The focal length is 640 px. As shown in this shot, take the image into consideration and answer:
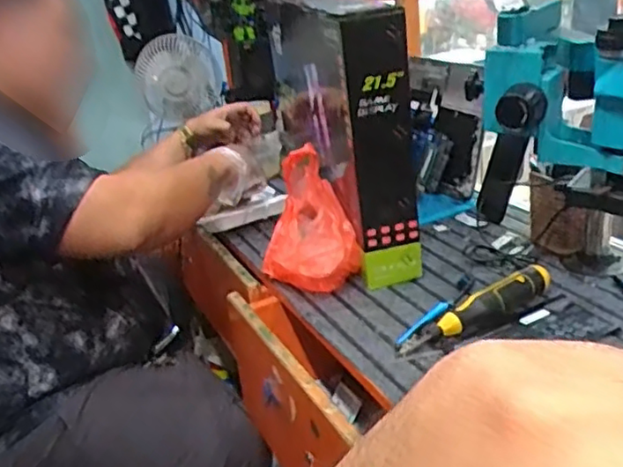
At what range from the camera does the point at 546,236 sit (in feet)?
2.941

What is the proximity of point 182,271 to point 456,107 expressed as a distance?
64.2 centimetres

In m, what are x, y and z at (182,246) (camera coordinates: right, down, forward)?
(-0.256, 0.025, 1.278)

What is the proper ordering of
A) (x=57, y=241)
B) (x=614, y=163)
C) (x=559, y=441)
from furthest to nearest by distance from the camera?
(x=57, y=241)
(x=614, y=163)
(x=559, y=441)

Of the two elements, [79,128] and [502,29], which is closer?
[502,29]

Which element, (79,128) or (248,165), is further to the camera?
(79,128)

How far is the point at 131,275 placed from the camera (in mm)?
1058

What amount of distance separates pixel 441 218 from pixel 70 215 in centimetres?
58.1

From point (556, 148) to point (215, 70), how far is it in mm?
1112

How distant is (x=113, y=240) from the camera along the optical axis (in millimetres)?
881

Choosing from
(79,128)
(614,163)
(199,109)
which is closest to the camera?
(614,163)

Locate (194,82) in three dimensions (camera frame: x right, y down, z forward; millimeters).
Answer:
(-291, -375, 1596)

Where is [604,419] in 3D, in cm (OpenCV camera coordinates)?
(4.2, 2.7, 9.1)

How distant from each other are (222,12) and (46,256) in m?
0.970

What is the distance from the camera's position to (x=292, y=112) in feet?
4.091

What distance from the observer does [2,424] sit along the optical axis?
965mm

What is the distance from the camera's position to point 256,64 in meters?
1.700

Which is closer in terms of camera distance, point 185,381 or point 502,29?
point 502,29

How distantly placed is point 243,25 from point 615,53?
1.108 metres

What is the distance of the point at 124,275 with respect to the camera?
1.029m

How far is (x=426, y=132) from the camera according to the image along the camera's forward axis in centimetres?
118.3

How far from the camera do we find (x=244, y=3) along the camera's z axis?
5.301ft

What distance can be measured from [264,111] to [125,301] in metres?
0.587
